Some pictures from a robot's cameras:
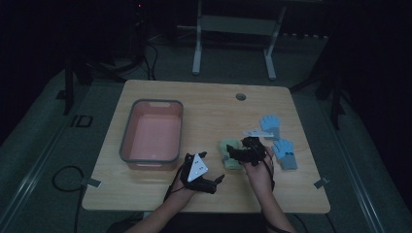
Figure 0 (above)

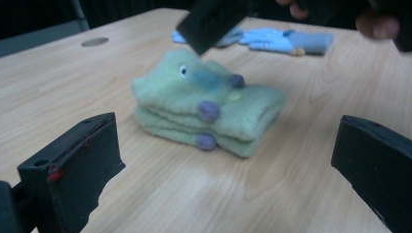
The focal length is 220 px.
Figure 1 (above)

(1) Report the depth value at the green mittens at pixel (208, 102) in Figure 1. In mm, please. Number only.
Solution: 160
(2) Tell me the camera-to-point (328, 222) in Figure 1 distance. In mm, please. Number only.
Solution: 128
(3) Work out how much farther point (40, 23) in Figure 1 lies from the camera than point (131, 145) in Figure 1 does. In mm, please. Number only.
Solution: 1173
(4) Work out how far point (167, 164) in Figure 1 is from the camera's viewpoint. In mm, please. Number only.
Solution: 169
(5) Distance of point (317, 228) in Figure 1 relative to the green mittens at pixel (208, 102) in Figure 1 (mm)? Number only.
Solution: 102
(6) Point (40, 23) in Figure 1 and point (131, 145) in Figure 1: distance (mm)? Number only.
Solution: 1631
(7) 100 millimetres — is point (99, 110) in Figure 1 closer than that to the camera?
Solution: No
